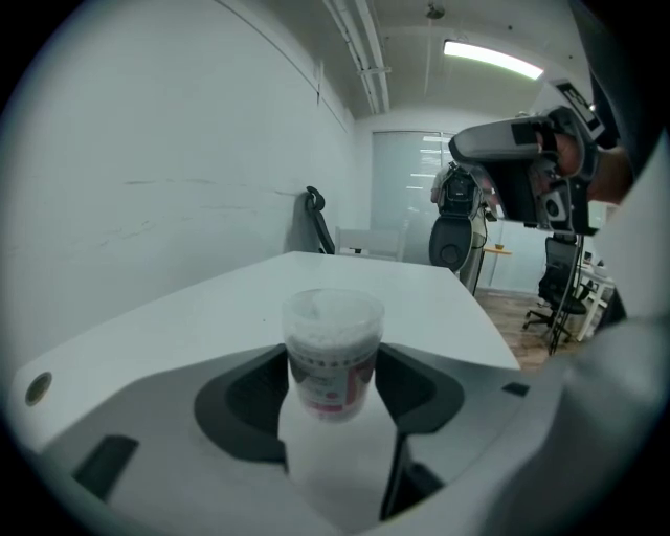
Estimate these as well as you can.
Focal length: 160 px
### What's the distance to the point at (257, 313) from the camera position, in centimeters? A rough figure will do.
Close to 23 cm.

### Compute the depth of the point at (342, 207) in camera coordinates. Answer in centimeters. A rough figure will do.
Approximately 193 cm.

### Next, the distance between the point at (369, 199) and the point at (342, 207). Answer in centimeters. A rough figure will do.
Roughly 72 cm.

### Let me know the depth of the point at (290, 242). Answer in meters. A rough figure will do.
The point at (290, 242) sits about 1.06 m away.

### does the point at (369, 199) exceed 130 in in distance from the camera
No.

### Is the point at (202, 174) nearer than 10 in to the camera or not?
No.

